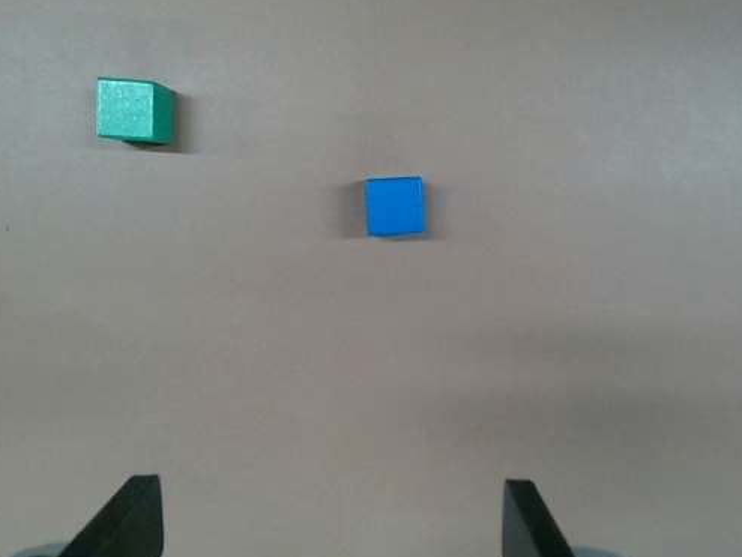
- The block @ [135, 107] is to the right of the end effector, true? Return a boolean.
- False
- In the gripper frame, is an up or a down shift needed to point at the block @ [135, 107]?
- Up
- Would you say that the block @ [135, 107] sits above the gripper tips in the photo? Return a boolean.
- True
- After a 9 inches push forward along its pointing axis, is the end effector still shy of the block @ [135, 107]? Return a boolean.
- True
